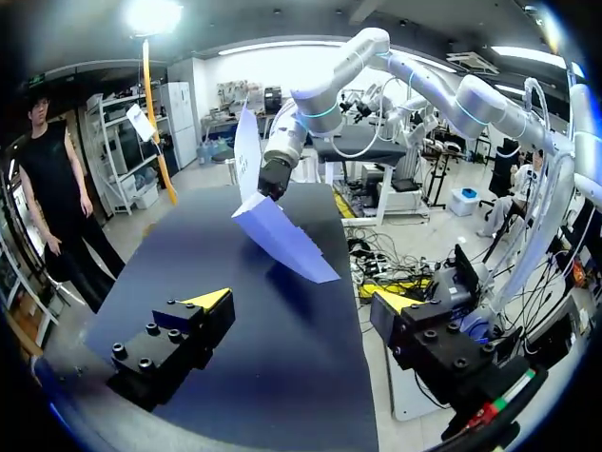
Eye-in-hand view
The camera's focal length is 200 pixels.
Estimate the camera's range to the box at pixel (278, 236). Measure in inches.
Approx. 9.4in.
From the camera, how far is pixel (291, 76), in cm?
Approx. 378.9cm.
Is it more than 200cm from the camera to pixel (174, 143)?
Yes.
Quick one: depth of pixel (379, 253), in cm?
Approx. 152.9cm.
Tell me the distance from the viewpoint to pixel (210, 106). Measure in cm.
Approx. 412.6cm.
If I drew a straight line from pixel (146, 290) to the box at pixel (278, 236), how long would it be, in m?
Approx. 0.441m.
